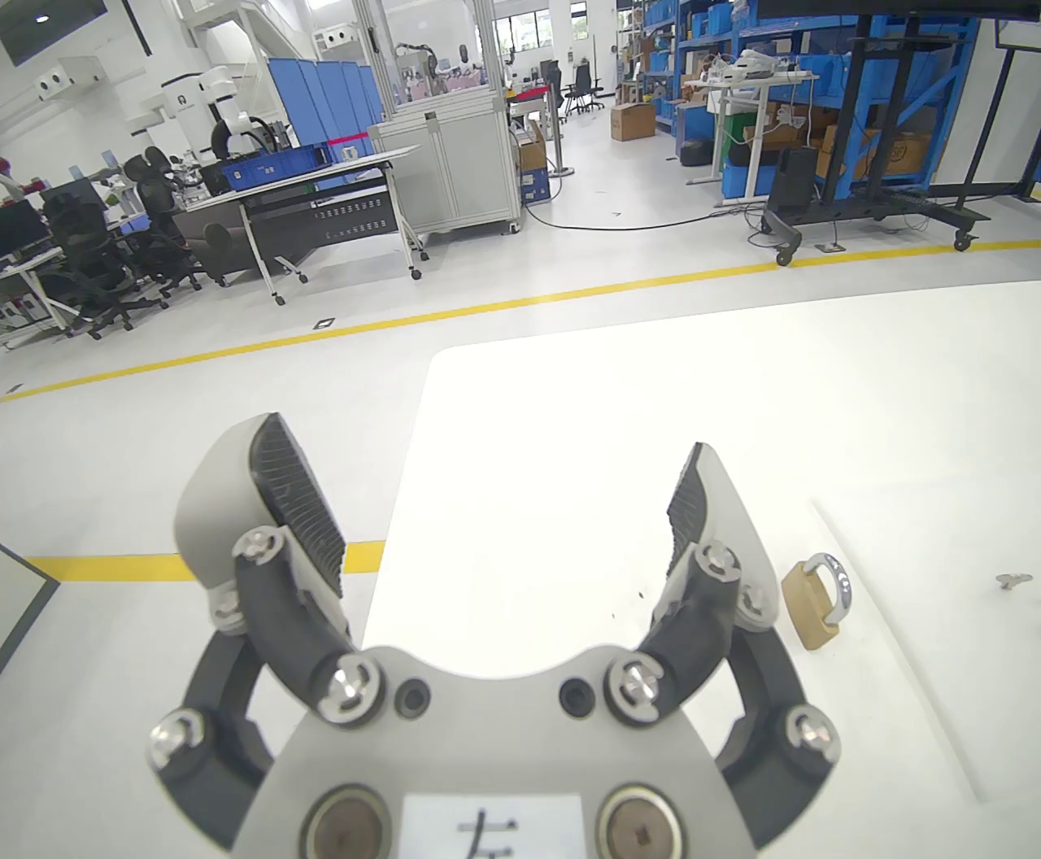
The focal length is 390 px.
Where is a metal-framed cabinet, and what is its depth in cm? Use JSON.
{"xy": [455, 162], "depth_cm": 279.3}
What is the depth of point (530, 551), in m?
0.314
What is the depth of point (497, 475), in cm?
37.5
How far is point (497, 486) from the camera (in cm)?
36.6
